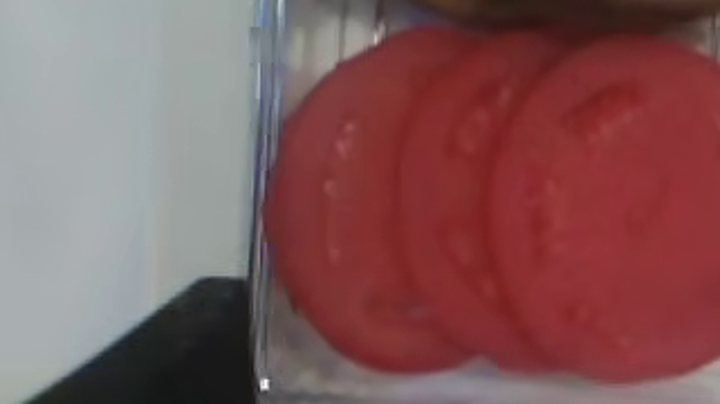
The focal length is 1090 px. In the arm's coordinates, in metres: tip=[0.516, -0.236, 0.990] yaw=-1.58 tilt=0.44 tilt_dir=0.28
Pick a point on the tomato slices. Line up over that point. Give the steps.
Tomato slices: pixel (530, 203)
Going straight down, the gripper lands at: (574, 271)
Error right in the image ≈ -0.010 m
Error up in the image ≈ 0.016 m
Image right, in the arm's axes = (cos(yaw), sin(yaw)) = (cos(-1.58), sin(-1.58)) = (-0.009, -1.000)
Image up, in the arm's axes = (-sin(yaw), cos(yaw)) = (1.000, -0.009)
Move = error right * image right + error up * image up = -0.010 * (-0.009, -1.000) + 0.016 * (1.000, -0.009) = (0.016, 0.010) m
New position = tip + move = (0.516, -0.236) + (0.016, 0.010) = (0.532, -0.226) m
Length of the move = sqrt(0.016^2 + 0.010^2) = 0.019 m
Already lined up (within 0.02 m)? 0.019 < 0.02, so yes
